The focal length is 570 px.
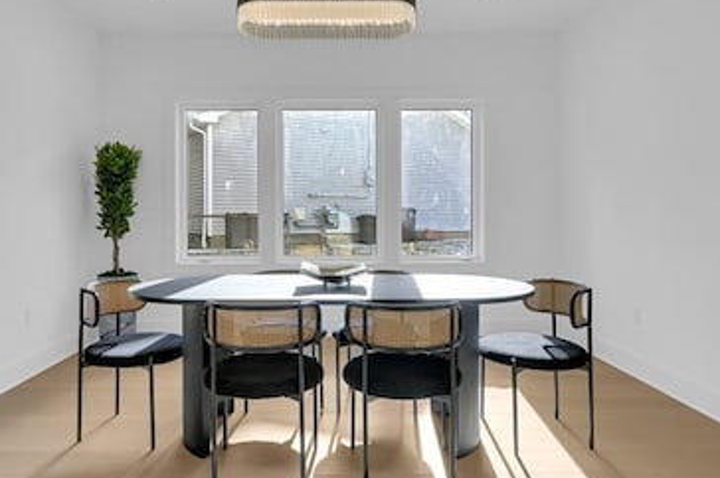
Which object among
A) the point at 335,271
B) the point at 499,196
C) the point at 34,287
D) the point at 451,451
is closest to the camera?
the point at 451,451

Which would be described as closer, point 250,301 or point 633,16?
point 250,301

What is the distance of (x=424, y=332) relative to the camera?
8.06 feet

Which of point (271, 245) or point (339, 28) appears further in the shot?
point (271, 245)

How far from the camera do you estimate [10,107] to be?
12.5 feet

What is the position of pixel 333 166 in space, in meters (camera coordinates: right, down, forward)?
(-0.27, -0.71, 5.52)

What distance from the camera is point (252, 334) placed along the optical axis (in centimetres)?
248

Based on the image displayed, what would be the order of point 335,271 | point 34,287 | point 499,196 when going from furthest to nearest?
point 499,196 → point 34,287 → point 335,271

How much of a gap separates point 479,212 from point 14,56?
4.06m

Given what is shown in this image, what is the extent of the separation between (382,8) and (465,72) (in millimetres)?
2851

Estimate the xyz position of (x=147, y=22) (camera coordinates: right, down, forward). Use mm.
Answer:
(-1896, -1931, 4929)

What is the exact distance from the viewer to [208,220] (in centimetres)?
550

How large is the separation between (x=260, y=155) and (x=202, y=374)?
9.90ft

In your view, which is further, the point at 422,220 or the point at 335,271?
the point at 422,220

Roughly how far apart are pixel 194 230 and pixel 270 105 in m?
1.41

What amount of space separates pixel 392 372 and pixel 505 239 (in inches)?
120

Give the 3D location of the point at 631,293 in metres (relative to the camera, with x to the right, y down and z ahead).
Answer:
(2.01, 0.39, 4.37)

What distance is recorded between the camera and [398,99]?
540cm

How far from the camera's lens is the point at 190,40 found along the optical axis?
17.3 ft

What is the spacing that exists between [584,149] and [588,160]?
12cm

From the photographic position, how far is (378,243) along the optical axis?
18.1 ft

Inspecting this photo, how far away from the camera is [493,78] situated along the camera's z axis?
5.40 meters

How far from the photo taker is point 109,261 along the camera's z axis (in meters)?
5.32
